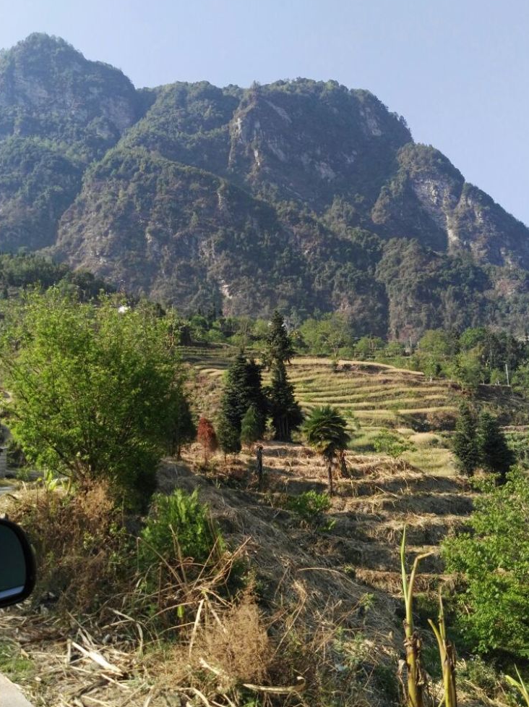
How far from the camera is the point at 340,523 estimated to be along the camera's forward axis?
21269mm

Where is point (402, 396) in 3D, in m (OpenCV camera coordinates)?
(15.33, 4.83, 59.28)

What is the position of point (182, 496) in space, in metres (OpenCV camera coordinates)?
(-1.01, 1.76, 6.54)

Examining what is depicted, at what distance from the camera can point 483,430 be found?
113 feet

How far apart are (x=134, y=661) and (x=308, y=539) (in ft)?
38.8

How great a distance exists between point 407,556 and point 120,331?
14050 millimetres

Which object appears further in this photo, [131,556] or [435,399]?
[435,399]

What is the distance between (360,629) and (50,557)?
3.96 m

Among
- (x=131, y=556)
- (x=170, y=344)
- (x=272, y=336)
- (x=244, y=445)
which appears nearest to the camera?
(x=131, y=556)

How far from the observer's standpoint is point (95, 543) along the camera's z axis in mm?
6729

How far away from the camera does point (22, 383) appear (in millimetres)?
10263

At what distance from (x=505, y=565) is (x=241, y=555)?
12.1m

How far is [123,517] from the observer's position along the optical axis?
7.69 m

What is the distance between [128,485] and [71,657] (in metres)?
5.58

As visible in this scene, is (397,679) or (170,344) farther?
(170,344)

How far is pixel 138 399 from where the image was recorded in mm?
10912

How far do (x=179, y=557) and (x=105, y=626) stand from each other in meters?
1.00

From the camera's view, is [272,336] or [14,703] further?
[272,336]

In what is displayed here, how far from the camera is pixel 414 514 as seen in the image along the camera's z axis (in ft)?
79.6

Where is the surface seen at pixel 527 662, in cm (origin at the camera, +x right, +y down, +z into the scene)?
(746, 874, 1520)

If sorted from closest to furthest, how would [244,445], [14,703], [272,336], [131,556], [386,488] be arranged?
[14,703], [131,556], [386,488], [244,445], [272,336]

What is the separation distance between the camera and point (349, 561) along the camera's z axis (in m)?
17.9

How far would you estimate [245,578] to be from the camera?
19.9ft
